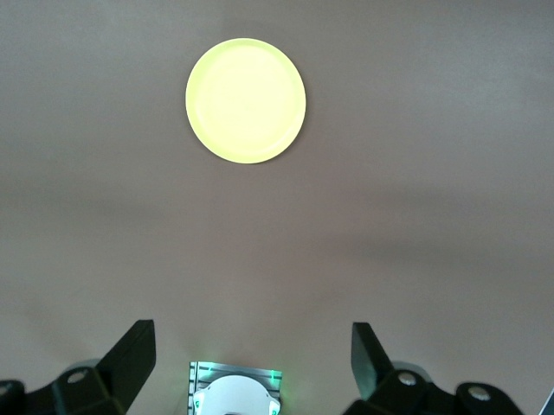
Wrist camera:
| pixel [481, 302]/the yellow plate @ [247, 101] farther from lens | pixel [481, 302] |
| pixel [409, 389] vs pixel [151, 179] nearer camera | pixel [409, 389] |
| distance camera to pixel [332, 98] (centimeters) | 52.2 |
